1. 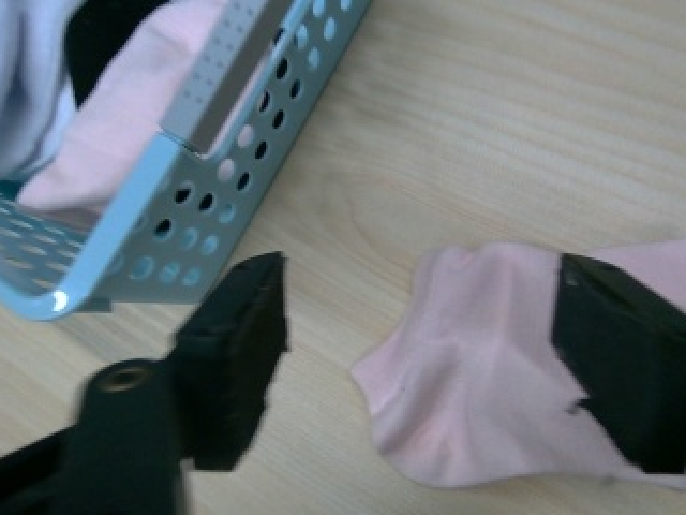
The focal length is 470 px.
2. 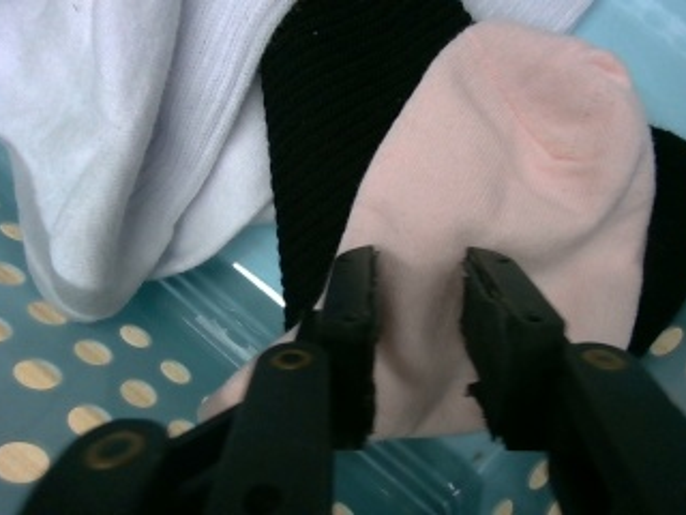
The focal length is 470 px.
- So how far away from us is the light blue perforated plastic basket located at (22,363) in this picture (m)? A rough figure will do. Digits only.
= 0.10
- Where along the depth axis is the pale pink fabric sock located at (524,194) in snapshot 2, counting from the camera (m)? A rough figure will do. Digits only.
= 0.09
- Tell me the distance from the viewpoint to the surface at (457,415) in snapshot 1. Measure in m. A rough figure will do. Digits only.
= 0.18
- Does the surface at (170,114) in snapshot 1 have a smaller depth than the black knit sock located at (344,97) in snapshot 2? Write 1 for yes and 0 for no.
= 0
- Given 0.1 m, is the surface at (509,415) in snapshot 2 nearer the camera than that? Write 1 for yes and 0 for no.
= 1
